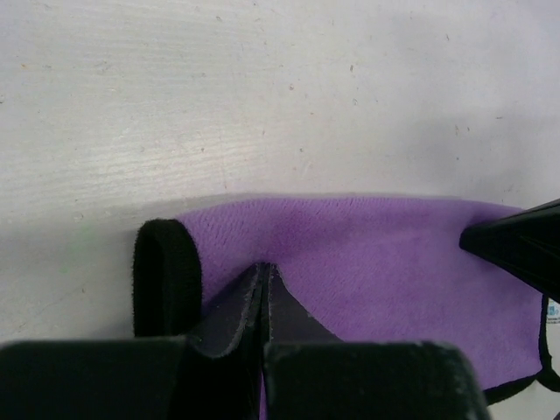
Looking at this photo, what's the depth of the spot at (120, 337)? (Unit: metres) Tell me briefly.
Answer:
Along the camera's viewing axis, the spot at (120, 337) is 0.123 metres out.
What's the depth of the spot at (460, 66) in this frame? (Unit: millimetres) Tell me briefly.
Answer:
From the lens, the spot at (460, 66) is about 245 millimetres away.
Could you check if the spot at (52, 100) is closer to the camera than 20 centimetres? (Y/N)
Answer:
Y
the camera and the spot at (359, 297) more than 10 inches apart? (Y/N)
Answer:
N
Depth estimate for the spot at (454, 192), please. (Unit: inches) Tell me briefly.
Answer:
The spot at (454, 192) lies at roughly 9.2 inches from the camera.
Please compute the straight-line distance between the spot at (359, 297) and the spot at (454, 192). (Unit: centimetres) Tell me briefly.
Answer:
The straight-line distance between the spot at (359, 297) and the spot at (454, 192) is 11.2 centimetres.
